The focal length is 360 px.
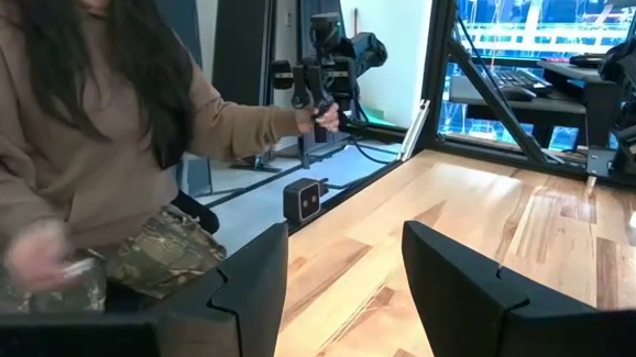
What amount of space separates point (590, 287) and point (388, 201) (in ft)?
0.84

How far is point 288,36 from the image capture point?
2761mm

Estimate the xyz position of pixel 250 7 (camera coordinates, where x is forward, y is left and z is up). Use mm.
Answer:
(2531, 486, 1233)

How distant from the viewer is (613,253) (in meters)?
0.42

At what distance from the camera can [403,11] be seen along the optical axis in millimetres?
3160

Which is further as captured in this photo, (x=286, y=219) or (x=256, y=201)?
(x=256, y=201)

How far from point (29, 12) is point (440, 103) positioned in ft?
2.29

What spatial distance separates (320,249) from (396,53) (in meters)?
3.26

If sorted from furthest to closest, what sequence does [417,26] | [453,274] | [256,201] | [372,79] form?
[372,79] → [417,26] → [256,201] → [453,274]

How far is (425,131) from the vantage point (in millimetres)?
768

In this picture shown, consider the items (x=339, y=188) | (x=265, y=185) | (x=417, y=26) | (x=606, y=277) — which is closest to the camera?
(x=606, y=277)

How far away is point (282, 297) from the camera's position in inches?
3.70

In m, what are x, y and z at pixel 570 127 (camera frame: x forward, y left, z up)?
(0.960, -0.685, 0.138)

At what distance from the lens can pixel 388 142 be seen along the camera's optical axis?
0.83m

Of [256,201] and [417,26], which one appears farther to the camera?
[417,26]

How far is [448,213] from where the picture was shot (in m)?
0.51

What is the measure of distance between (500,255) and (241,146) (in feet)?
1.51

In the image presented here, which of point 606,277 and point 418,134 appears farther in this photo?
point 418,134

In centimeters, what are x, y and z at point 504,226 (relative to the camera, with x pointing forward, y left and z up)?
(47.7, -25.0, -6.5)

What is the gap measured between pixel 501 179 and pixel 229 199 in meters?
1.90

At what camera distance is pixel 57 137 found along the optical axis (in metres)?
0.51

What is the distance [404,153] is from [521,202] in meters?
0.24

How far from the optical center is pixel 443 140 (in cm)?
77.3
